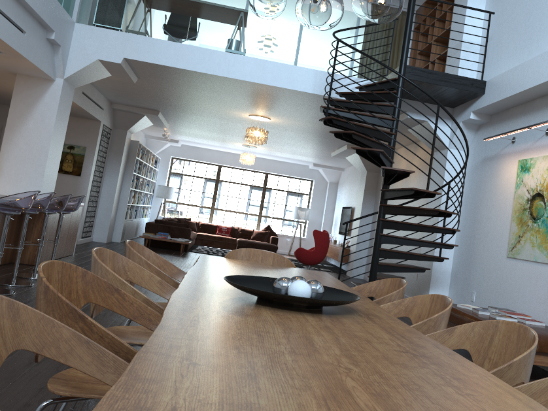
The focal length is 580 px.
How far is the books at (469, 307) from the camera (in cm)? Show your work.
Edges: (456, 305), (482, 309)
Physical size ≈ 28.4 cm
Size in the image = √((482 - 456)² + (309 - 305)²) = 26 px
Depth = focal length × physical size / size in the image = 580 × 28.4 / 26 = 633.5 cm
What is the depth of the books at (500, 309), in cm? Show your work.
Edges: (487, 307), (516, 311)
Physical size ≈ 31.8 cm
Size in the image = √((516 - 487)² + (311 - 307)²) = 29 px
Depth = focal length × physical size / size in the image = 580 × 31.8 / 29 = 636.0 cm
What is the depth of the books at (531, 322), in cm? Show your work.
Edges: (517, 319), (545, 324)
Physical size ≈ 28.7 cm
Size in the image = √((545 - 517)² + (324 - 319)²) = 28 px
Depth = focal length × physical size / size in the image = 580 × 28.7 / 28 = 594.5 cm
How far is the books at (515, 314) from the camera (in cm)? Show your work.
Edges: (497, 313), (534, 319)
Physical size ≈ 39.4 cm
Size in the image = √((534 - 497)² + (319 - 313)²) = 37 px
Depth = focal length × physical size / size in the image = 580 × 39.4 / 37 = 617.6 cm
